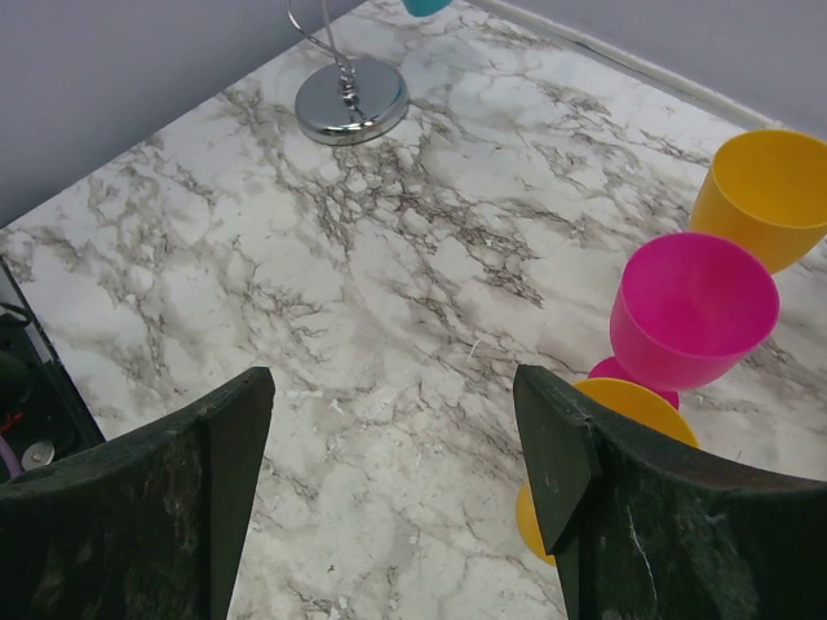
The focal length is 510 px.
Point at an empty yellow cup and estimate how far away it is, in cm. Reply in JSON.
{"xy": [765, 181], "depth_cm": 34.8}
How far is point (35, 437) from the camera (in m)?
0.468
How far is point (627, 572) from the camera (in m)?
0.075
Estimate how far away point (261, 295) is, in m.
0.524
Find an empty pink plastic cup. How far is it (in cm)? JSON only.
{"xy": [695, 310], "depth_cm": 33.4}
